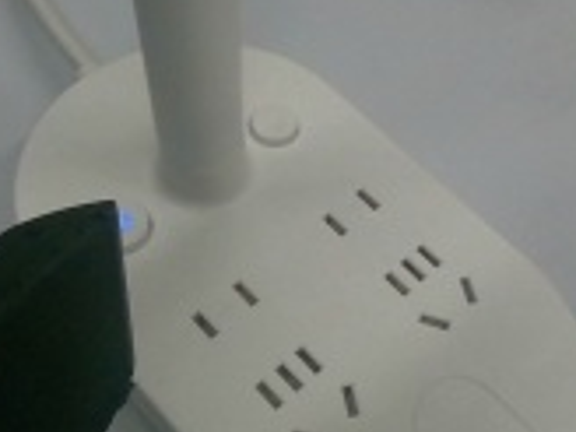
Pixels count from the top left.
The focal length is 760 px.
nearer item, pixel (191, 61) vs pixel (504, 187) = pixel (191, 61)
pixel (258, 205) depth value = 214 mm
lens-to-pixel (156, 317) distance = 197 mm
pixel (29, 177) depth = 219 mm
